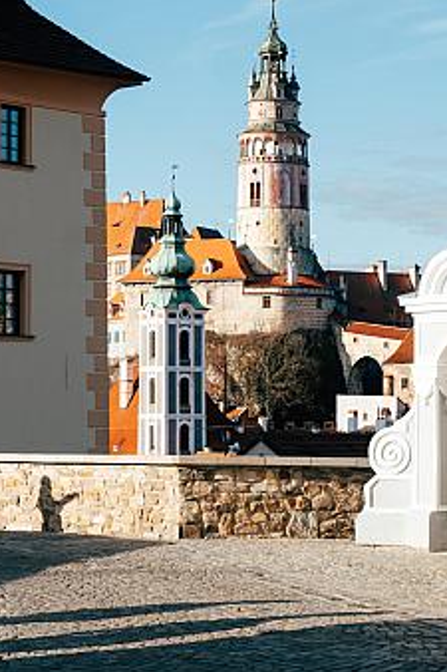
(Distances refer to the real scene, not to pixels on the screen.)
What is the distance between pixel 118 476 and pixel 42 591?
6.30 metres

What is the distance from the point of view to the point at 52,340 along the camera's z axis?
3089cm

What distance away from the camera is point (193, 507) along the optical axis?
2009 centimetres

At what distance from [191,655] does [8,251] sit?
1997cm

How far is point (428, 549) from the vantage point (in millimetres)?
18095

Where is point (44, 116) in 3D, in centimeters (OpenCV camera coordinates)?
(-318, -391, 3061)

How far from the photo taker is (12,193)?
3022cm

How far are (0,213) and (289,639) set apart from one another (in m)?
19.6

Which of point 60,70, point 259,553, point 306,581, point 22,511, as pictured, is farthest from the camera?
point 60,70

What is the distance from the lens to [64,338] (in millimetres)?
31085

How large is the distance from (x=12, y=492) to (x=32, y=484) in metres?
0.44

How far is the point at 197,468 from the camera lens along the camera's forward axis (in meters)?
20.1

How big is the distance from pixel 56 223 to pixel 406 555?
1492cm

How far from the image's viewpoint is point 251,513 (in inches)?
790

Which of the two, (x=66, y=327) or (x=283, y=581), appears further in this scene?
(x=66, y=327)

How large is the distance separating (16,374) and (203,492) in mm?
10693

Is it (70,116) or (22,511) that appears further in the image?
(70,116)

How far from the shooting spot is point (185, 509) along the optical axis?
65.8ft

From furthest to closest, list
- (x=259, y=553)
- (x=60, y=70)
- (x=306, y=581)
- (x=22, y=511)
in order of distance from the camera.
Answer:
(x=60, y=70) > (x=22, y=511) > (x=259, y=553) > (x=306, y=581)

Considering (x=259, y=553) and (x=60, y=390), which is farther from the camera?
(x=60, y=390)

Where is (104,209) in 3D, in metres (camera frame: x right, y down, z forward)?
(-2.19, -2.32, 31.68)

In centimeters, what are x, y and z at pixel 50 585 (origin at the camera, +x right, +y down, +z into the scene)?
(-152, 219, 1517)

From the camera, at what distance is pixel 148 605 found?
44.4 ft
